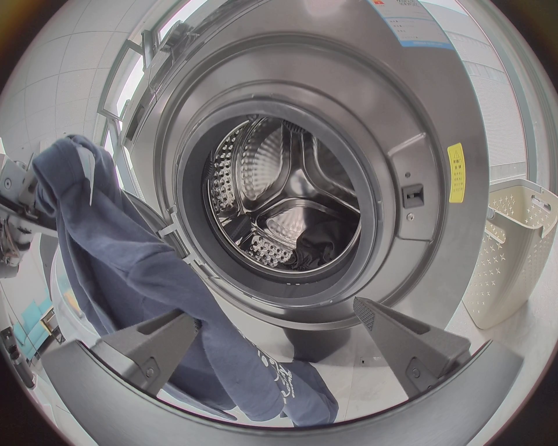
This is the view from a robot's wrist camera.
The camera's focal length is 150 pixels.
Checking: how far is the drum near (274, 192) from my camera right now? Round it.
49 centimetres.
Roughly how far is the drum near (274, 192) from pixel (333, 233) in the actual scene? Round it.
25 centimetres.
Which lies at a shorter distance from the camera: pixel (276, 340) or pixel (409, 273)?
Pixel (409, 273).
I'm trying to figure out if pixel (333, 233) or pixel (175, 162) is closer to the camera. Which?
Pixel (175, 162).
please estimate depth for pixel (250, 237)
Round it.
55 centimetres.
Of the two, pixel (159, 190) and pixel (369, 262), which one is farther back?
Pixel (159, 190).
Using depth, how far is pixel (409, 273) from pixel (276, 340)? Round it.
36 centimetres.
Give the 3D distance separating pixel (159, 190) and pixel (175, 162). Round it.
11 centimetres.
